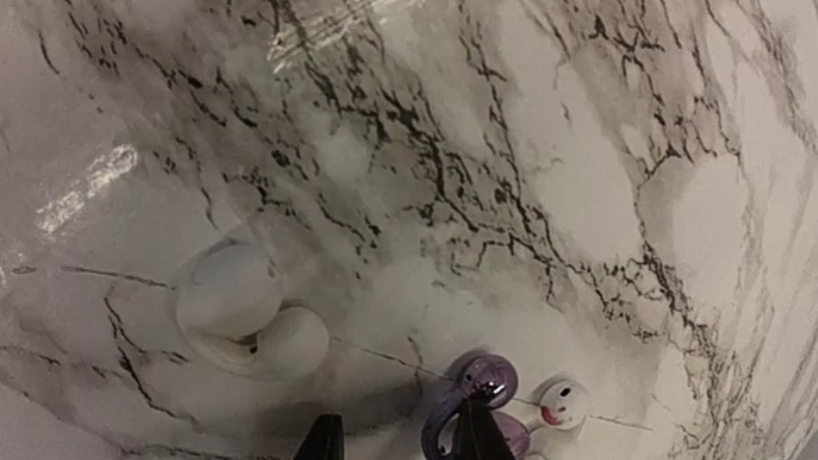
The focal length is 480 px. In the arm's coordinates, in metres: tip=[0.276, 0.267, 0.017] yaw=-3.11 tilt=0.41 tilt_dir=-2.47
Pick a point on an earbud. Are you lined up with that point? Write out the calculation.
Earbud: pixel (483, 383)
Where the gripper would land: (375, 418)
Offset right in the image ≈ 0.026 m
Offset up in the image ≈ 0.004 m
Image right, in the arm's axes = (cos(yaw), sin(yaw)) = (cos(-3.11), sin(-3.11)) = (-1.000, -0.032)
Image up, in the arm's axes = (-sin(yaw), cos(yaw)) = (0.032, -1.000)
Move = offset right * image right + offset up * image up = 0.026 * (-1.000, -0.032) + 0.004 * (0.032, -1.000) = (-0.026, -0.005) m
Target = tip + move = (0.276, 0.267) + (-0.026, -0.005) = (0.250, 0.262) m
Distance to move = sqrt((-0.026)^2 + (-0.005)^2) = 0.026 m
Lined up (within 0.02 m)? 0.026 >= 0.02, so no
